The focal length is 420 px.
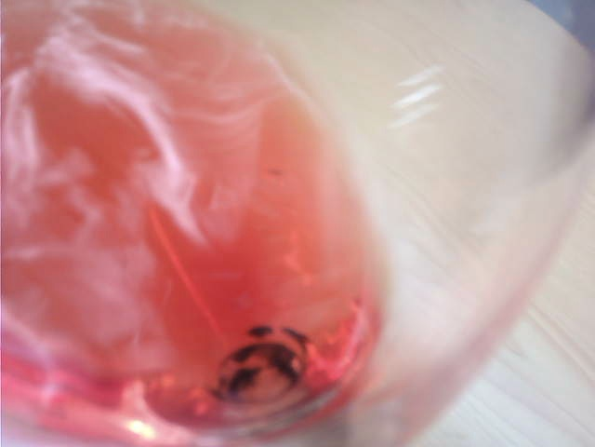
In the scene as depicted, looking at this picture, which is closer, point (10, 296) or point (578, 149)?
point (10, 296)

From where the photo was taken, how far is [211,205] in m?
0.28

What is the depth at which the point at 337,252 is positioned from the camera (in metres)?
0.28

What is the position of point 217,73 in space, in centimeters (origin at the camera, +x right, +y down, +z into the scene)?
(-7.2, -12.4, 35.4)

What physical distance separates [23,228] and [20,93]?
0.12 metres

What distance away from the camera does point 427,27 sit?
0.46m

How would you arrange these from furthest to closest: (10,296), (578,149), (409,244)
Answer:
(578,149) > (409,244) > (10,296)

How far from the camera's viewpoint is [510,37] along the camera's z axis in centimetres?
47.3

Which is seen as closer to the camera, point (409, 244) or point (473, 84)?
point (409, 244)

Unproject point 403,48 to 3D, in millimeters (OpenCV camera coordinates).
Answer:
(102, -175, 429)

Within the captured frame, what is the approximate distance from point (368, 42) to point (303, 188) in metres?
0.21

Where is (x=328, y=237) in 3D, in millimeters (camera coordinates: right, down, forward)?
(17, 10, 282)

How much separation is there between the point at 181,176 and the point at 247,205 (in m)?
0.05

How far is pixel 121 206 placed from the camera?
26.8cm

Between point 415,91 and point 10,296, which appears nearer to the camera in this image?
point 10,296

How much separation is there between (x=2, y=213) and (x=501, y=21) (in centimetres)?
52.5

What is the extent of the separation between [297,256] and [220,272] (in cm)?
4.9

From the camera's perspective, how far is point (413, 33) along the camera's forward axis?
44.9 cm

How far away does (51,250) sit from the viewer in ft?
0.81

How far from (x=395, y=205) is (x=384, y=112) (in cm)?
10.1

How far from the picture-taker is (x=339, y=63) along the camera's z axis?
1.302 ft

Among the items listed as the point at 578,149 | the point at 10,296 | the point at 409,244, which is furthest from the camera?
the point at 578,149

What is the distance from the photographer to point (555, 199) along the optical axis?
1.113ft
